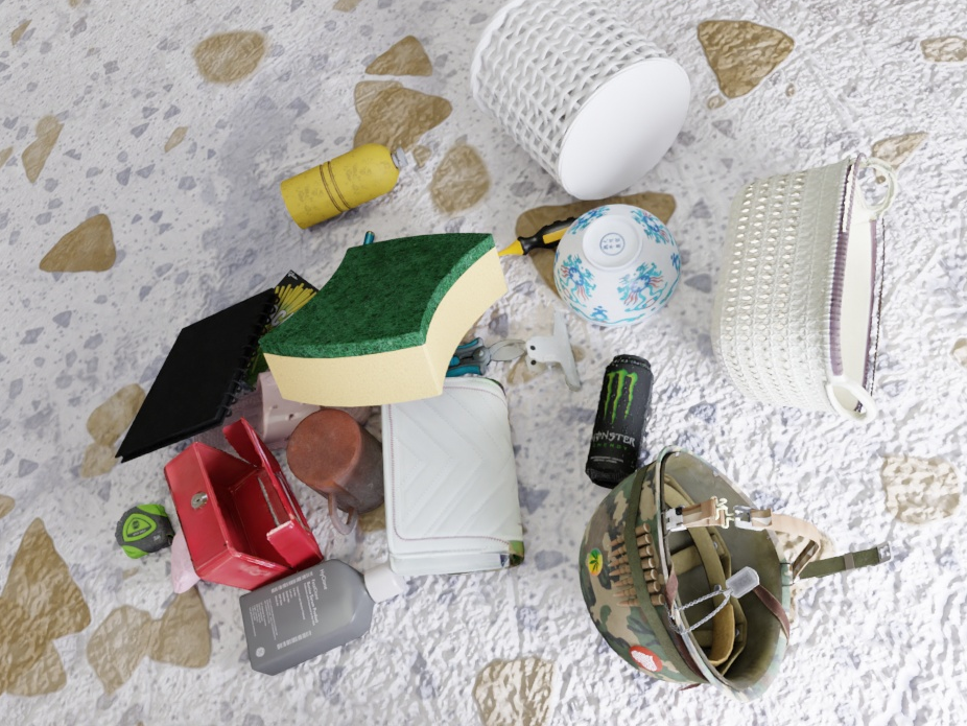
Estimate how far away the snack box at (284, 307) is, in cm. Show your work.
Edges: (308, 282), (245, 381)
Actual size ≈ 15.0 cm
Size in the image = √((308 − 245)² + (381 − 282)²) = 117 px
Focal length ≈ 960 px
Distance from the camera = focal length × actual size / size in the image = 960 × 15.0 / 117 = 123.1 cm
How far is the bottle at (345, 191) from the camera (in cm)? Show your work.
Edges: (286, 209), (406, 155)
Actual size ≈ 17.3 cm
Size in the image = √((406 − 286)² + (209 − 155)²) = 132 px
Distance from the camera = focal length × actual size / size in the image = 960 × 17.3 / 132 = 125.8 cm
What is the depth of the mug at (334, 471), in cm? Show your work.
Edges: (304, 418), (374, 509)
Actual size ≈ 12.6 cm
Size in the image = √((374 − 304)² + (509 − 418)²) = 115 px
Distance from the camera = focal length × actual size / size in the image = 960 × 12.6 / 115 = 105.2 cm
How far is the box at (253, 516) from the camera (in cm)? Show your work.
Edges: (191, 443), (258, 587)
Actual size ≈ 17.5 cm
Size in the image = √((258 − 191)² + (587 − 443)²) = 159 px
Distance from the camera = focal length × actual size / size in the image = 960 × 17.5 / 159 = 105.7 cm
